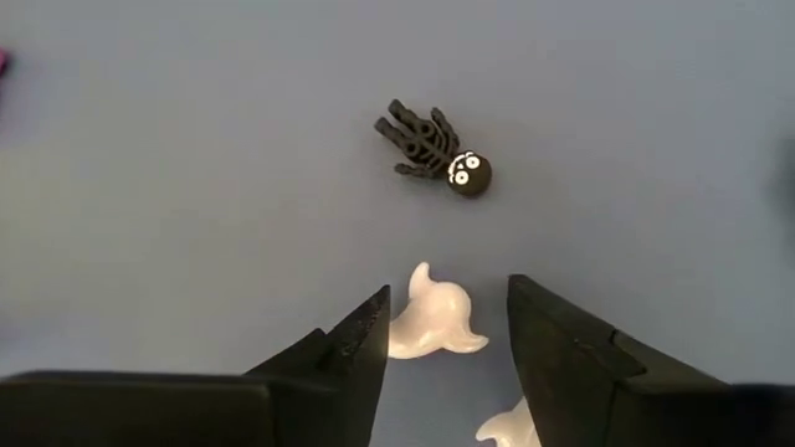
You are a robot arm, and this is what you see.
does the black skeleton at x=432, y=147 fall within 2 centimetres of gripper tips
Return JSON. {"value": false}
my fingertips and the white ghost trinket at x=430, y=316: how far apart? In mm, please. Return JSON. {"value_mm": 7}
